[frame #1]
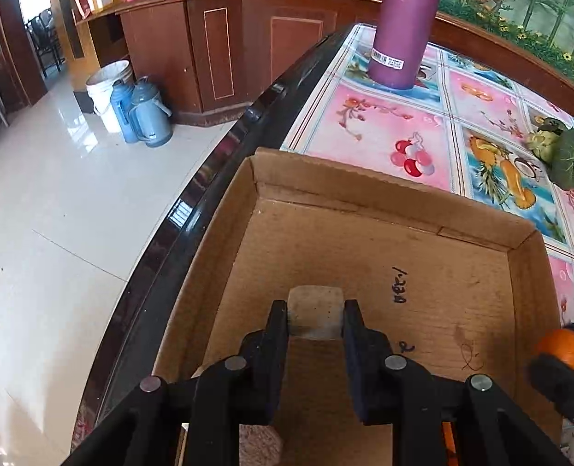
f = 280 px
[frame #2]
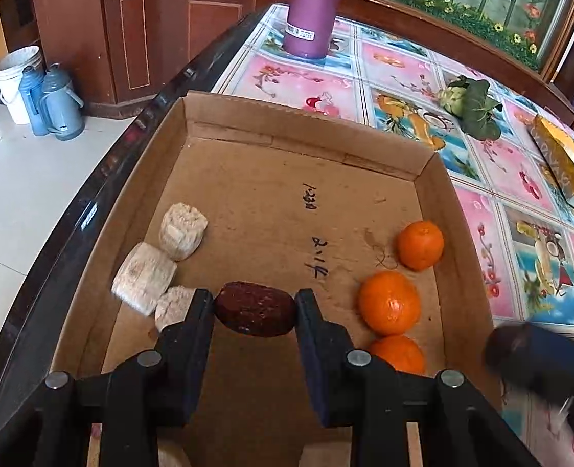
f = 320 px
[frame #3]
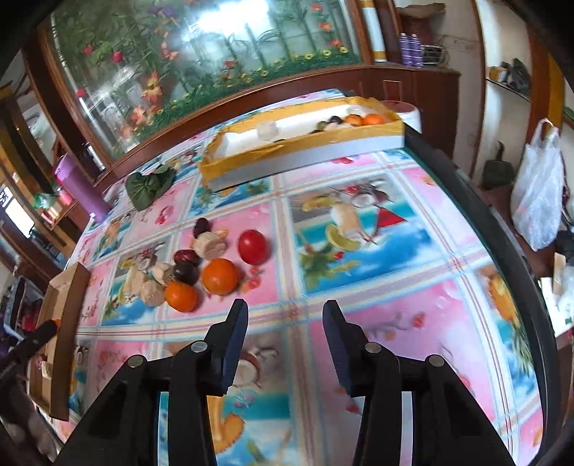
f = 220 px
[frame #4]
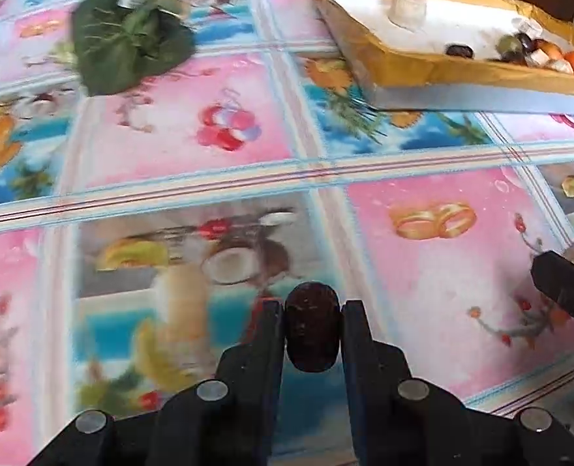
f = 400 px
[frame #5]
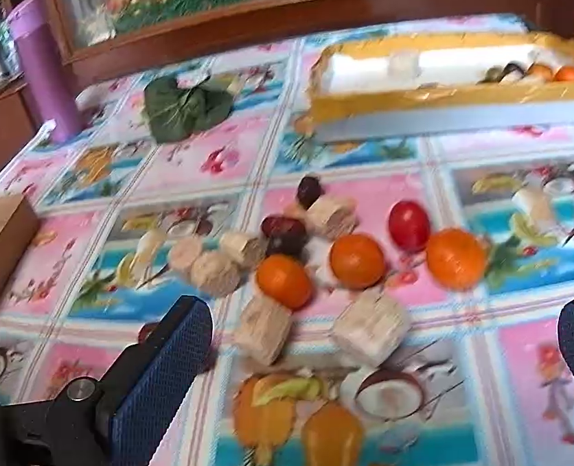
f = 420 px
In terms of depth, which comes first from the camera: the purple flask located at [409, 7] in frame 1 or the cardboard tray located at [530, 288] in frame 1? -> cardboard tray
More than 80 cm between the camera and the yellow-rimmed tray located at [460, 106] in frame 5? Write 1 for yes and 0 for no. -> 0
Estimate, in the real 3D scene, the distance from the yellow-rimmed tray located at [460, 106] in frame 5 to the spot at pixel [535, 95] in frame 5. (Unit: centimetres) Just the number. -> 6.9
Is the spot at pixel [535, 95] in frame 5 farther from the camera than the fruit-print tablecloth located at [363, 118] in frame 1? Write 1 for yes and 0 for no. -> 1
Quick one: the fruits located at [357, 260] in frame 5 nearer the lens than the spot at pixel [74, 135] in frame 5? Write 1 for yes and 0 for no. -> 1
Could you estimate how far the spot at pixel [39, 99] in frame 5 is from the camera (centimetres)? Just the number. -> 53.5
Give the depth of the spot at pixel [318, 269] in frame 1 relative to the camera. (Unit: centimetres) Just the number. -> 16.1
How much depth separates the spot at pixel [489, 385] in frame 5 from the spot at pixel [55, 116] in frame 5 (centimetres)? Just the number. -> 37.3
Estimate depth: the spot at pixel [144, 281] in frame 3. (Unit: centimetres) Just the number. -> 21.0
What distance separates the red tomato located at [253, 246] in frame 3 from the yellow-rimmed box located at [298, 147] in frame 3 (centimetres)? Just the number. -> 14.7
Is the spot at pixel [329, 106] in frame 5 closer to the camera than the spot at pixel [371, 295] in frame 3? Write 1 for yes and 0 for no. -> 0
